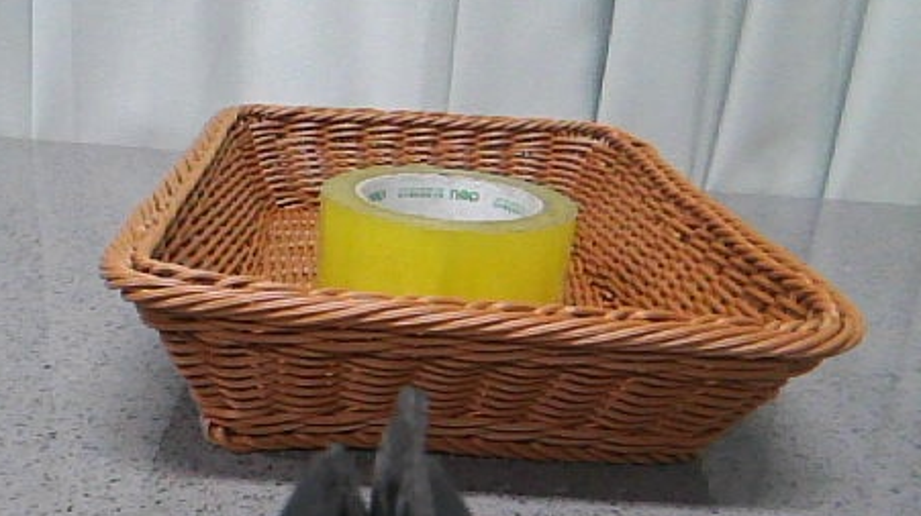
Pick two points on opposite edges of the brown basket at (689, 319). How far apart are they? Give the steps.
Physical span ≈ 23.9 cm
Edges: (104, 273), (841, 295)
Apparent span = √((841 − 104)² + (295 − 273)²) = 737 px
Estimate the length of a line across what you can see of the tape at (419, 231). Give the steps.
Physical span ≈ 10.3 cm
Edges: (321, 225), (570, 239)
Apparent span = √((570 − 321)² + (239 − 225)²) = 249 px
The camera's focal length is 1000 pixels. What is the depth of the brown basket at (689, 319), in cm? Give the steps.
Depth = focal length × physical span ÷ apparent span = 1000 × 23.9 ÷ 737 = 32.4 cm
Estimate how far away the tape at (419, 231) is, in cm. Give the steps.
Depth = focal length × physical span ÷ apparent span = 1000 × 10.3 ÷ 249 = 41.4 cm
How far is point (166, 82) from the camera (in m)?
0.77
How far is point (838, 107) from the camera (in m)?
0.79
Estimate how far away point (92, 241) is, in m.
0.55
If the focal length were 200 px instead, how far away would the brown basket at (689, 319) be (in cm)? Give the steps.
Depth = focal length × physical span ÷ apparent span = 200 × 23.9 ÷ 737 = 6.5 cm
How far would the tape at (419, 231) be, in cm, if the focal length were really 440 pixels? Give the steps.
Depth = focal length × physical span ÷ apparent span = 440 × 10.3 ÷ 249 = 18.2 cm
